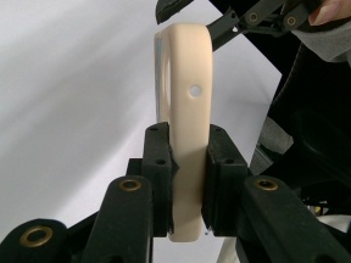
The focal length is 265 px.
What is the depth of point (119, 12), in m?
0.333
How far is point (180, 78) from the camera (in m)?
0.083
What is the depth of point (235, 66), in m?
0.432
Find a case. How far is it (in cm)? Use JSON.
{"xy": [184, 122], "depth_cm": 8.8}
